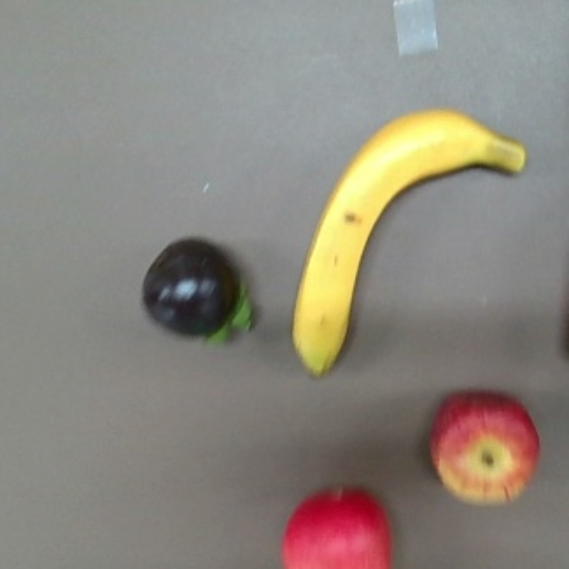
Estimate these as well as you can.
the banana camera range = 15 inches
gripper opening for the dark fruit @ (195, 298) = 2 inches
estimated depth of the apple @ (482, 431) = 16 inches
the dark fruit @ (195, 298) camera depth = 16 inches
